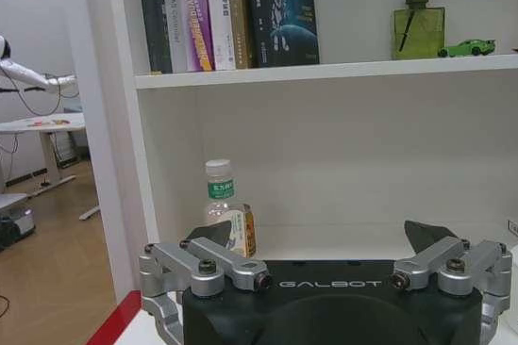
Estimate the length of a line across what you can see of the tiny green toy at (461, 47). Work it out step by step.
True size ≈ 7.0 cm
Edges: (441, 49), (494, 46)
Size in the image = √((494 - 441)² + (49 - 46)²) = 53 px
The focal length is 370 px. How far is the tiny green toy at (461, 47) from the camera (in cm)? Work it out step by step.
Depth = focal length · true size / size in the image = 370 · 7.0 / 53 = 48.9 cm
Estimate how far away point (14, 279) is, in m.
1.990
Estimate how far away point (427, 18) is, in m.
0.635
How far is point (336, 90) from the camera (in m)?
0.711
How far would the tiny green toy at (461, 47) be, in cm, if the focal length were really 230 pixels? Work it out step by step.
Depth = focal length · true size / size in the image = 230 · 7.0 / 53 = 30.4 cm
